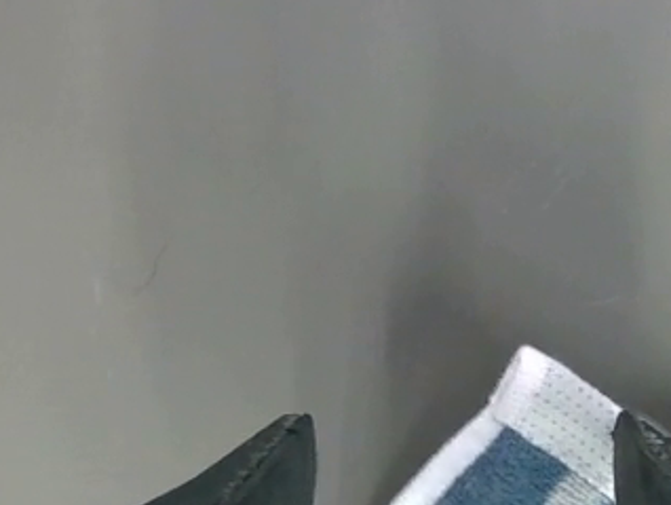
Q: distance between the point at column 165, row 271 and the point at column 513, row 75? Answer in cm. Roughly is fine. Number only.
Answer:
9
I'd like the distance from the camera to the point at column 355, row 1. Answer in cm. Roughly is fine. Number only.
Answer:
18
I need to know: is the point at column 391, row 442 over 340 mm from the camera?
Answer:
no
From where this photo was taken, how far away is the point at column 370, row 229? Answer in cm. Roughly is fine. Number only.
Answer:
19
